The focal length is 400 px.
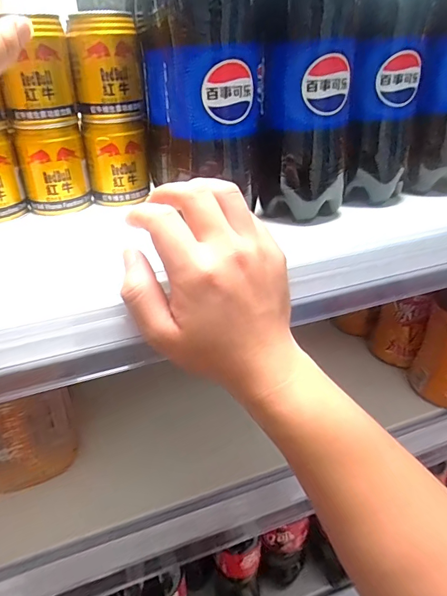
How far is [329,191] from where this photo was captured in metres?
0.356

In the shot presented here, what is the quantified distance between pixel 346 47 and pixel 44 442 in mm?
443

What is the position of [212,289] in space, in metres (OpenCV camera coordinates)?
(-0.007, -0.005, 0.225)

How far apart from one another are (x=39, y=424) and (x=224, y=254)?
27.8 cm

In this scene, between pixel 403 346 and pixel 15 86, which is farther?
pixel 403 346

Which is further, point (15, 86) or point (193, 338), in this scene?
point (15, 86)

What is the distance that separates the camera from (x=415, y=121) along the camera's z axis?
0.374 m

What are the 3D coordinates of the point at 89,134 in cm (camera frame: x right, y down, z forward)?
(-13.3, -16.3, 37.9)

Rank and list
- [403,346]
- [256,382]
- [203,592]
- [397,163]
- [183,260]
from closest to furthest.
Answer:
[183,260], [256,382], [397,163], [403,346], [203,592]

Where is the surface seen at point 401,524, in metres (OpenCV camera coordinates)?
(0.098, 0.125, 0.245)

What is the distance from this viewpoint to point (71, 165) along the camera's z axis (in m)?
0.379

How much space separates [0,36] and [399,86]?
312 mm

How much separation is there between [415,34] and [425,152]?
4.61 inches

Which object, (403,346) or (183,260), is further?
(403,346)

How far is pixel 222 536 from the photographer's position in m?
0.500

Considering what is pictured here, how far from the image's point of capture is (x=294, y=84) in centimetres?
31.2

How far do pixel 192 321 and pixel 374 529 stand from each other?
15.7cm

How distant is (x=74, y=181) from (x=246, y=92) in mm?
197

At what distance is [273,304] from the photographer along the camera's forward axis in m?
0.255

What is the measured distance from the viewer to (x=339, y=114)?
0.328 m

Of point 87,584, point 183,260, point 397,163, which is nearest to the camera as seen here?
point 183,260

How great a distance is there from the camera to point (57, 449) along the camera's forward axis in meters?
0.411

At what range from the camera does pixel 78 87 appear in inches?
14.06
